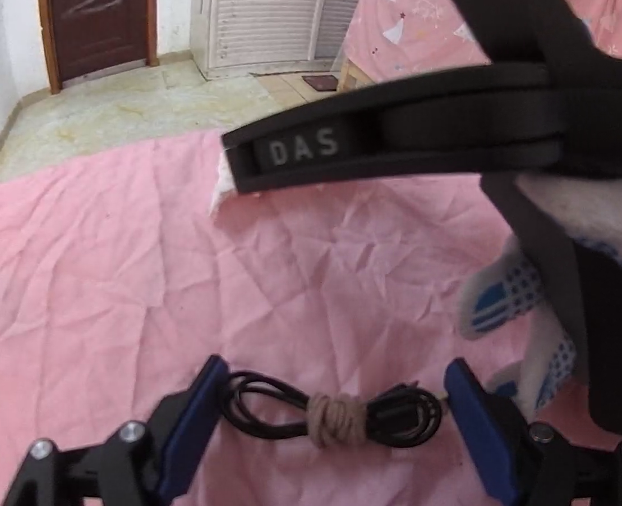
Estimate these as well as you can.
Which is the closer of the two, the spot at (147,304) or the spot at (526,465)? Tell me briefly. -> The spot at (526,465) is in front.
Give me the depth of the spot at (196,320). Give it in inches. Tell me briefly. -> Maybe 5.3 inches.
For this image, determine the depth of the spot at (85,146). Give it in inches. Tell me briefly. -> Estimated at 59.2 inches.
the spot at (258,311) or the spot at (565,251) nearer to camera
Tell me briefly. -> The spot at (565,251) sits closer.
